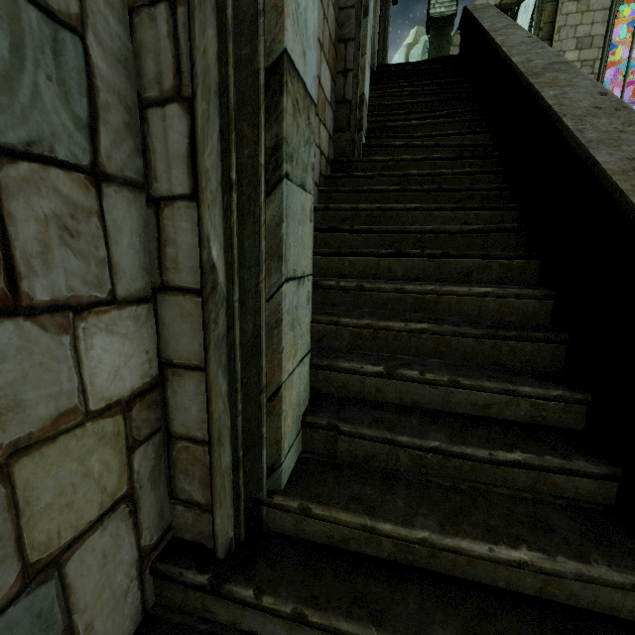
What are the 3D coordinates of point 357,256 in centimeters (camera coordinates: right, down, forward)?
(34, -52, 270)

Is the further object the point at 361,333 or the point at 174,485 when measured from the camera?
the point at 361,333

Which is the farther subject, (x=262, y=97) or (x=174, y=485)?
(x=174, y=485)

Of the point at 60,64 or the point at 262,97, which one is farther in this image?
the point at 262,97

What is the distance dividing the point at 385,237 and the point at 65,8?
2454mm

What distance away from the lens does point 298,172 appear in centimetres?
140

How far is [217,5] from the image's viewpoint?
1026mm

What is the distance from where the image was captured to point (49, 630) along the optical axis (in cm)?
97

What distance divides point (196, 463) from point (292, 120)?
149cm

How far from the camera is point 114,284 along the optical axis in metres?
1.10

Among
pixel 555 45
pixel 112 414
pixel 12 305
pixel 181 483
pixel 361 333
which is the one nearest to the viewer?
pixel 12 305

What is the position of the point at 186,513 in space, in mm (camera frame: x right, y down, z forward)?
(-606, 903, 1463)

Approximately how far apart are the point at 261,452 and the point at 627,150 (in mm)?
2556

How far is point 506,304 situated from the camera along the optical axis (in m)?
2.21

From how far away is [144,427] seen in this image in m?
1.28

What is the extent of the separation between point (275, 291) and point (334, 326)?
1002mm

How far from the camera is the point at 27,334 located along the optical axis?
0.85m

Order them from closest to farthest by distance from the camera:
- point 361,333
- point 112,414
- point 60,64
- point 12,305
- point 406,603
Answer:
point 12,305 < point 60,64 < point 112,414 < point 406,603 < point 361,333

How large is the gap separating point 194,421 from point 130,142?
3.55ft

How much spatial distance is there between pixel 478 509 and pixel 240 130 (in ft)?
6.17

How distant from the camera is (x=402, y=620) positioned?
119 cm

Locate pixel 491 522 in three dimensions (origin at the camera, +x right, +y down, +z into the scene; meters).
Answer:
(0.76, 0.89, 1.38)

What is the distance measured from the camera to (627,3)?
24.2m
